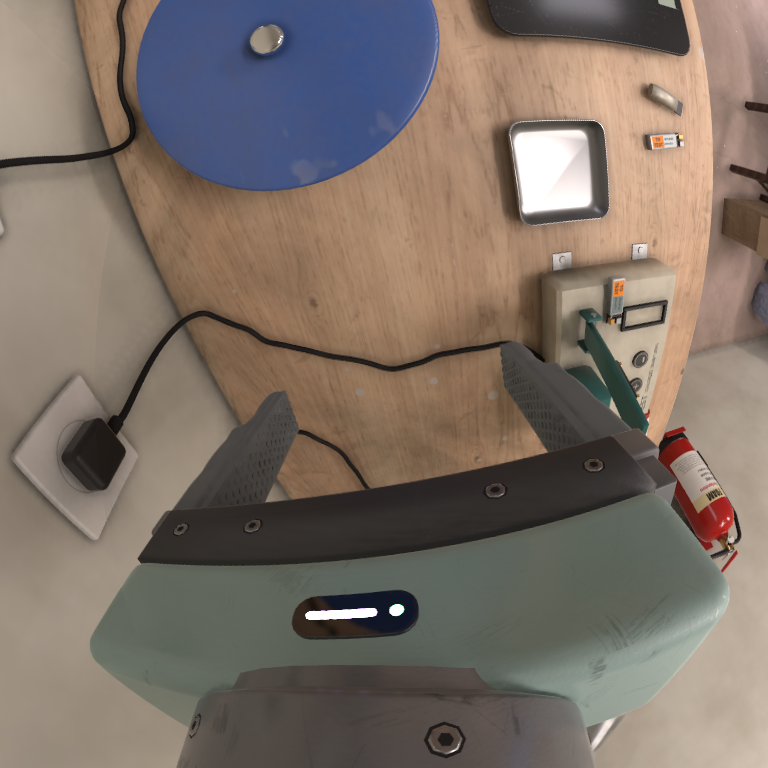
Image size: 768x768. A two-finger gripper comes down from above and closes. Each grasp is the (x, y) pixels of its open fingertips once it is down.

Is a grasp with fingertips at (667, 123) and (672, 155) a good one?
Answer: Yes

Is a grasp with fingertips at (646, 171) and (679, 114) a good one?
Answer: No

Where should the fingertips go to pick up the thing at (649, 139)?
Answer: [[660, 122], [665, 158]]

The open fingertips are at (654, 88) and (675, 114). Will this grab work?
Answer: No

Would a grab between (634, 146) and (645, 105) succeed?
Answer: No

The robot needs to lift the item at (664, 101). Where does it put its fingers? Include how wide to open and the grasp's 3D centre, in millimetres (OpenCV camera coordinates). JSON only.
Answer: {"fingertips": [[662, 116], [667, 86]], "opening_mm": 37, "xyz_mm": [276, -277, 208]}

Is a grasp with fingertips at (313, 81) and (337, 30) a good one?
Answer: No

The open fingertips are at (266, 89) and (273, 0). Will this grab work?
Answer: Yes

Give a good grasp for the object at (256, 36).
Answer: [[245, 67], [298, 21]]

